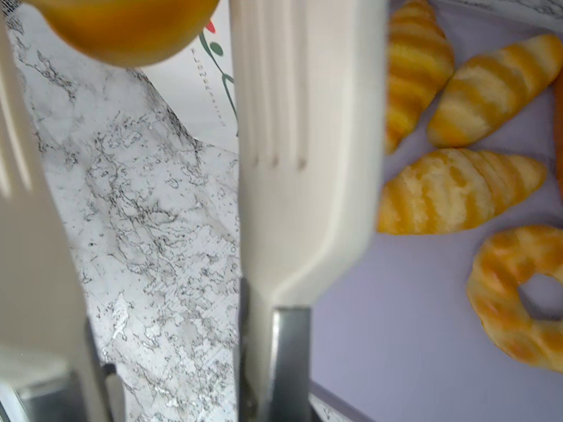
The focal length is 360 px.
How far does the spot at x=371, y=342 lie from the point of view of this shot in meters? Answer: 0.363 m
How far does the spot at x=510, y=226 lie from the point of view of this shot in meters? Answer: 0.373 m
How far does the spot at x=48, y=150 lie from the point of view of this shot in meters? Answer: 0.406 m
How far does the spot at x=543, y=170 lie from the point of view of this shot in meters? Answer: 0.351 m
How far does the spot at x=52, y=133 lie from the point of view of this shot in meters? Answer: 0.409 m
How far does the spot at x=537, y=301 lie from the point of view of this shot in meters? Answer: 0.363 m
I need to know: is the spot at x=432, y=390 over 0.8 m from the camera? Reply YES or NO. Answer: NO
